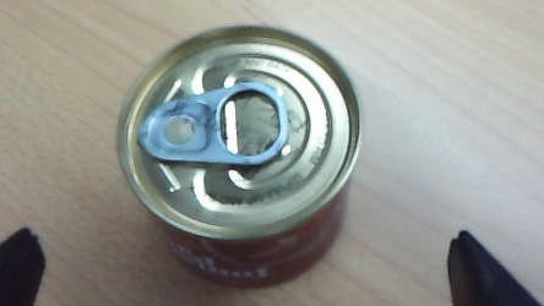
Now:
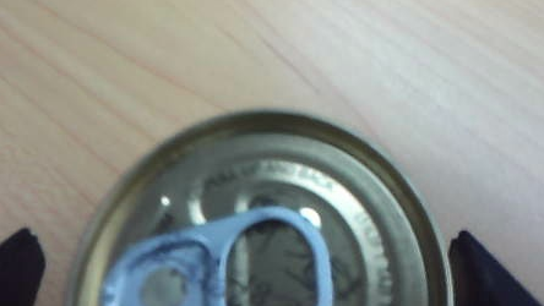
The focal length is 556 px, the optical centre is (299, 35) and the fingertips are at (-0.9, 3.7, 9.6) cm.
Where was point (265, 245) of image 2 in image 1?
[245, 105]
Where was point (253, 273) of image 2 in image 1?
[237, 120]
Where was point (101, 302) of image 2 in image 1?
[139, 138]
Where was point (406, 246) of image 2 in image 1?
[337, 104]
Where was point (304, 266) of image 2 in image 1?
[271, 115]
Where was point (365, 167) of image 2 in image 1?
[312, 61]
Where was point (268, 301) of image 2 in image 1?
[248, 134]
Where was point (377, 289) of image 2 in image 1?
[318, 126]
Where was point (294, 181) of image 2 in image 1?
[264, 70]
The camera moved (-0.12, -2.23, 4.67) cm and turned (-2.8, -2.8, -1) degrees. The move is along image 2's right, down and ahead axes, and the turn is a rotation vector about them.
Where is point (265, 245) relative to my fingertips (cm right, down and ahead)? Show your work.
Match in image 1: (245, 105)
Lens distortion: small
Without the rotation = (245, 105) rotated by (2.8, 2.8, 1) degrees = (272, 77)
Shift in y = 77 - 245 = -168 px
Pixels from centre = 77 - 35 = 42 px
Depth = (focal length × move down - pixels from centre × move ahead) / shift = (556 × (-2.23) - 42 × 4.67) / (-168) = (-1239.88 - 196.14) / (-168) = -1436.02 / (-168) = 8.5 cm
Right of the camera = (x - centre x) × depth / focal length = (265 - 299) × 8.5 / 556 = -0.5 cm
Down from the camera = (y - centre y) × depth / focal length = (245 - 35) × 8.5 / 556 = 3.2 cm
Offset = (right, down, depth) - fingertips = (-0.5, 3.2, 8.5) - (-0.9, 3.7, 9.6) = (0.4, -0.5, -1.1) cm
Would closing now pinch that exact spot? yes
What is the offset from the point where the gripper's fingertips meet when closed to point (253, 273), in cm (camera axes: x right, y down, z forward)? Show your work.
Match in image 1: (237, 120)
Lens distortion: small
Without the rotation = (237, 120) rotated by (2.8, 2.8, 1) degrees = (263, 91)
Shift in y = 91 - 273 = -182 px
Pixels from centre = 91 - 35 = 56 px
Depth = (focal length × move down - pixels from centre × move ahead) / shift = (556 × (-2.23) - 56 × 4.67) / (-182) = (-1239.88 - 261.52) / (-182) = -1501.4 / (-182) = 8.2 cm
Right of the camera = (x - centre x) × depth / focal length = (253 - 299) × 8.2 / 556 = -0.7 cm
Down from the camera = (y - centre y) × depth / focal length = (273 - 35) × 8.2 / 556 = 3.5 cm
Offset = (right, down, depth) - fingertips = (-0.7, 3.5, 8.2) - (-0.9, 3.7, 9.6) = (0.2, -0.2, -1.4) cm
Would closing now pinch that exact spot? yes
